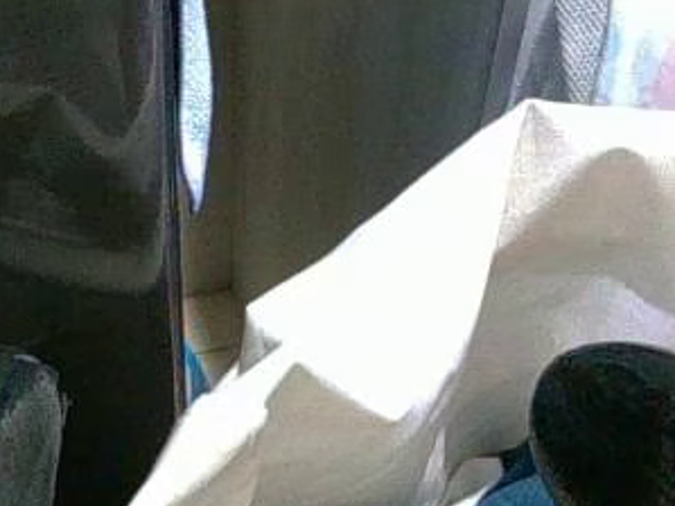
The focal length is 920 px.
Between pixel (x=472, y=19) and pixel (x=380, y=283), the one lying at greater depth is pixel (x=472, y=19).
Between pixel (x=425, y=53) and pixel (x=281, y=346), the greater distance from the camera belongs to pixel (x=425, y=53).
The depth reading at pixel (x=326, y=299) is 0.289m.
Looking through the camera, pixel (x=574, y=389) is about 0.096m away.
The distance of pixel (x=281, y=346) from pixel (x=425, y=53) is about 0.392m.
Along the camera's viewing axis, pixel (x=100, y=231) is 0.288m out.
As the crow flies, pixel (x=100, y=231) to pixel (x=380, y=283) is 0.092m.
